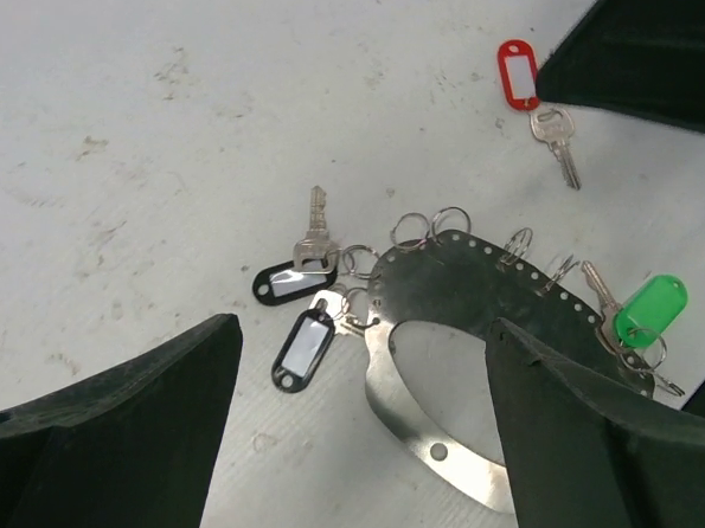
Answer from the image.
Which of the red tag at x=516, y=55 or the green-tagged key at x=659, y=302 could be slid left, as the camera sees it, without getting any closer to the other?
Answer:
The red tag.
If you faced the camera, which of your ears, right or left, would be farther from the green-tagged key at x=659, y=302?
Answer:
Right.
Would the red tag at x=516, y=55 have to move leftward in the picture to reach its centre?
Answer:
Yes.
